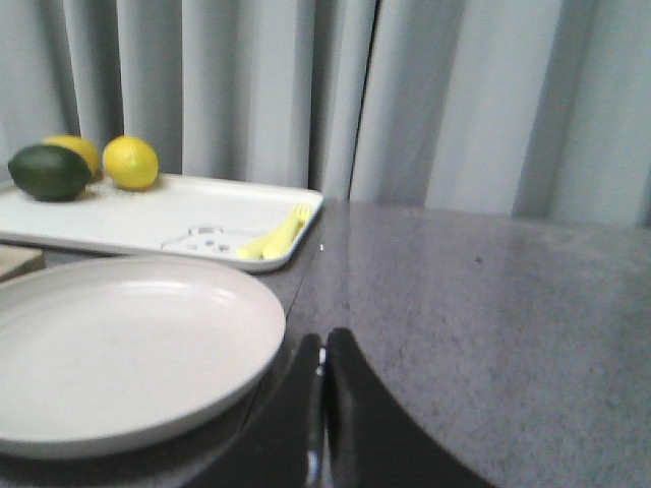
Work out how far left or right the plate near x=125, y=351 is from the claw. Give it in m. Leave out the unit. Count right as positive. -0.124
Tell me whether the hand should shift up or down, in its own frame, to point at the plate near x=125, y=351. down
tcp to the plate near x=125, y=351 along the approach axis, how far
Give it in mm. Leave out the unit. 169
